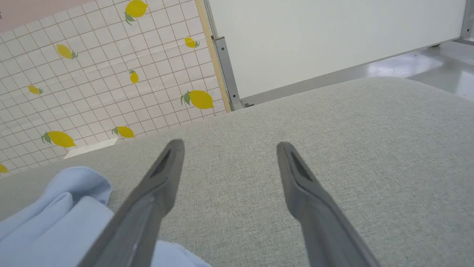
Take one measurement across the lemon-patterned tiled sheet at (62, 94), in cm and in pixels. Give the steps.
True span ≈ 48.7 cm
Edges: (41, 19), (78, 146)
Apparent span = √((78 - 41)² + (146 - 19)²) = 132 px
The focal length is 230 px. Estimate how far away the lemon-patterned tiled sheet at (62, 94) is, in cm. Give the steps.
Distance = focal length · true span / apparent span = 230 · 48.7 / 132 = 84.9 cm
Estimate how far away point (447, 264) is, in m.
0.146
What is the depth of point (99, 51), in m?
0.787
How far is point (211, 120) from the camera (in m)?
0.397
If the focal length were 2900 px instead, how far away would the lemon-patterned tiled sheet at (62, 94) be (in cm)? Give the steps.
Distance = focal length · true span / apparent span = 2900 · 48.7 / 132 = 1069.9 cm
